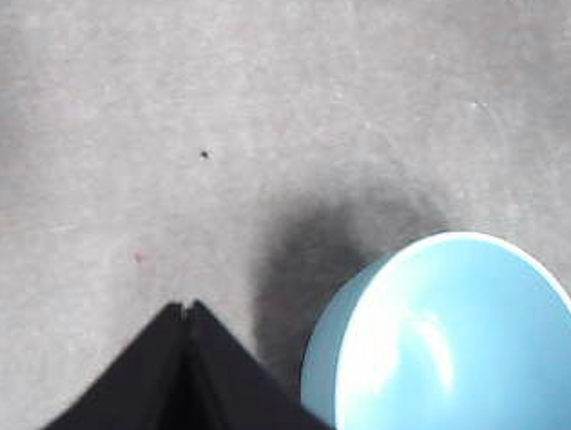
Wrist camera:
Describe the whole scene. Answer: A light blue, bowl-like container with a pale rim sits in the lower right, partly cut off by the edge of the photo, on a grayish surface. It casts a soft shadow up and to its left. The dark, blurry tips of the gripper poke in from the bottom edge, and the rest of the surface is mostly bare.
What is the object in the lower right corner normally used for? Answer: It is normally used for holding food or liquid.
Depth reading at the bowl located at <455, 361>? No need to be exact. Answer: 36 cm
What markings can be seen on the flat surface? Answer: It has a small dark speck, a faint reddish spot and some light scuffs.
